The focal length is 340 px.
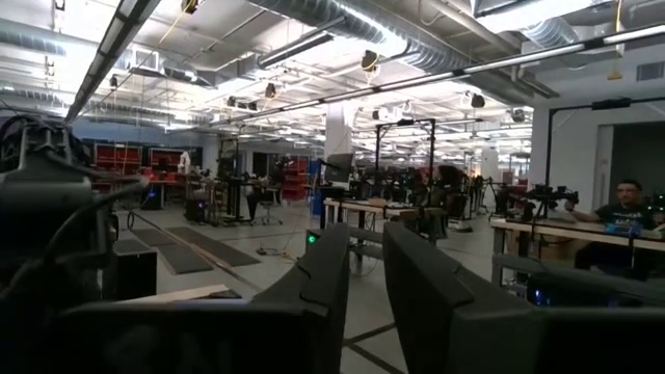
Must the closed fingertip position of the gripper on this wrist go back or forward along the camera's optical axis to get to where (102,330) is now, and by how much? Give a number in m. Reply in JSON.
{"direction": "back", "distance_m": 0.075}

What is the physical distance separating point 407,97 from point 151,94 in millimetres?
4040

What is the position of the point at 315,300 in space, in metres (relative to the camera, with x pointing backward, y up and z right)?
(-0.061, -0.021, -0.003)

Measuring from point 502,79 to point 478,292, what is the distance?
5455 millimetres

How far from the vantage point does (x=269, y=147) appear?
5.719 meters

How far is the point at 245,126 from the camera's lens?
18.389 feet

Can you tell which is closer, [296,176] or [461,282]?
[461,282]

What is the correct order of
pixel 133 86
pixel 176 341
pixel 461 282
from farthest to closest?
pixel 133 86 → pixel 461 282 → pixel 176 341

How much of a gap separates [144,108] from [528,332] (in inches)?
239.40

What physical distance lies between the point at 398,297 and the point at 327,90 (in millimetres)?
5667

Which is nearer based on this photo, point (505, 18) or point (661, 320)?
point (661, 320)

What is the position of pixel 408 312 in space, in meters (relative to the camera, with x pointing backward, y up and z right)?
(-0.081, -0.031, 0.019)

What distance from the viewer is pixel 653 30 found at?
269.8 cm

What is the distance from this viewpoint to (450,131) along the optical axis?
206.58 inches

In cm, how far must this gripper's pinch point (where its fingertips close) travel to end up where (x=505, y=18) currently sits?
350.1

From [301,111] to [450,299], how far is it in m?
5.765

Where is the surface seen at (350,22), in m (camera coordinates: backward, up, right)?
(-3.159, 1.545, 0.188)

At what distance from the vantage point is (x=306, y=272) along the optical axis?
0.073m

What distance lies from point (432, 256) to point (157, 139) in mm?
6030

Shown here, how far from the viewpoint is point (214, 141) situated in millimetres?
5635

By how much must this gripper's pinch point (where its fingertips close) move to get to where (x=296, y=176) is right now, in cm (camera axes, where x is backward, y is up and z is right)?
(-554.3, 17.6, -58.7)

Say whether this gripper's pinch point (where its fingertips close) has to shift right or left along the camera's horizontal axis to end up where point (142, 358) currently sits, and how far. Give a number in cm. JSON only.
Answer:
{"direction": "left", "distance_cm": 3.0}

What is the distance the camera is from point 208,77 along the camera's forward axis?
5.128 metres

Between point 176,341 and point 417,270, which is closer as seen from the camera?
point 176,341

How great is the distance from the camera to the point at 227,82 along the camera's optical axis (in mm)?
5218

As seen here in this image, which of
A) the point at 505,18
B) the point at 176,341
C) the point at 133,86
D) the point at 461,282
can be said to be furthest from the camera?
the point at 133,86

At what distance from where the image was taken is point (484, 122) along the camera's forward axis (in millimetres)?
5236
